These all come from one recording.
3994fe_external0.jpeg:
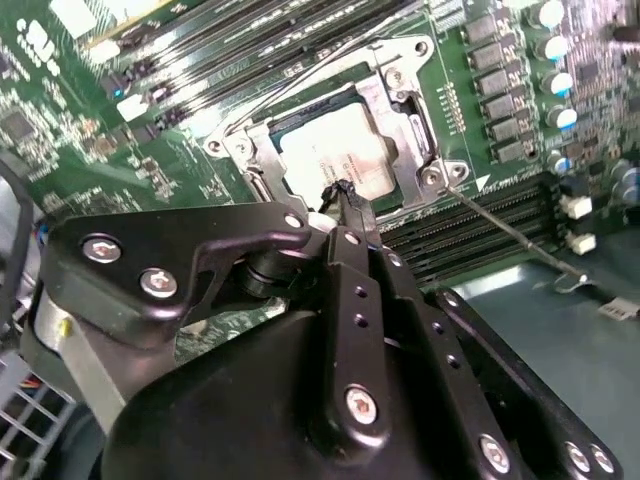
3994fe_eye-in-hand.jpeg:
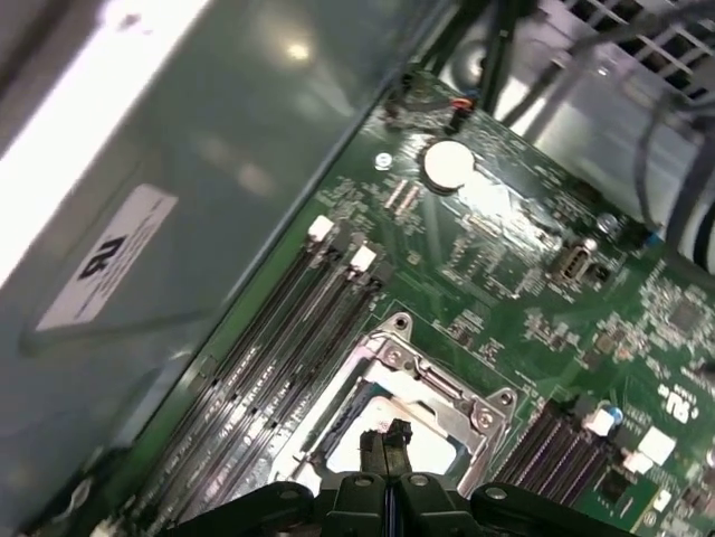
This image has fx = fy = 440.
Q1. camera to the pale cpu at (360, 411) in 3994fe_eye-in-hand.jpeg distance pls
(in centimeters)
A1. 18.4 cm.

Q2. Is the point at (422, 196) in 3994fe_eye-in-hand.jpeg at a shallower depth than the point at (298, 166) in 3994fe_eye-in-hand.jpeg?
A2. No.

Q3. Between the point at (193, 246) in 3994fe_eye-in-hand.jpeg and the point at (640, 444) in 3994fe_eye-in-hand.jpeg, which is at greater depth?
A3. The point at (640, 444) in 3994fe_eye-in-hand.jpeg.

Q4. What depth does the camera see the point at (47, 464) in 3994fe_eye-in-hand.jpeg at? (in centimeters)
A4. 13.1 cm.

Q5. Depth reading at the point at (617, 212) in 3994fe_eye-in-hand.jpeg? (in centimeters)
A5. 19.3 cm.

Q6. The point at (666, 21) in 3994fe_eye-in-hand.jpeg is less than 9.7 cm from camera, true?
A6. No.

